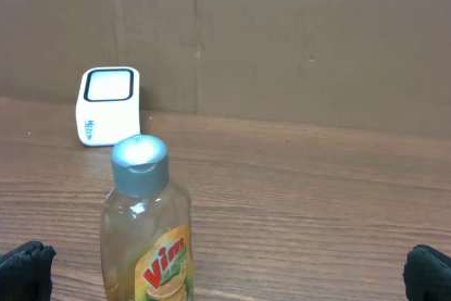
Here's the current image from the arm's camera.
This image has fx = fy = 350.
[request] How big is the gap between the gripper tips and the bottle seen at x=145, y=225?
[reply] My estimate: 5 in.
